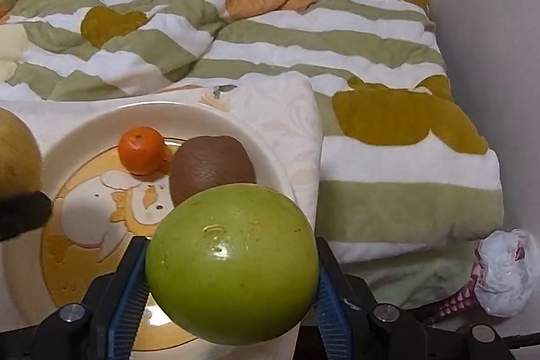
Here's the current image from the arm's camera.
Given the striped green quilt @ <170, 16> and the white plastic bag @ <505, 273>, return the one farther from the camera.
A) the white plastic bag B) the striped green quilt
B
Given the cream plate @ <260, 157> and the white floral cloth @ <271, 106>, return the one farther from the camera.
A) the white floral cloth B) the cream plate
A
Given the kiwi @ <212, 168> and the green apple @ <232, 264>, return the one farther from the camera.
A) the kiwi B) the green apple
A
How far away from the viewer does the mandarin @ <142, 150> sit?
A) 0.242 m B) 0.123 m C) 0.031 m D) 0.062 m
A
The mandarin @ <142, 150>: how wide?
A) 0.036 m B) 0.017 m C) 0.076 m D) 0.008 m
A
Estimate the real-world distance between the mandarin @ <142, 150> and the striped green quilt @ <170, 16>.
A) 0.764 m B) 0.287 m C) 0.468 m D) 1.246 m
C
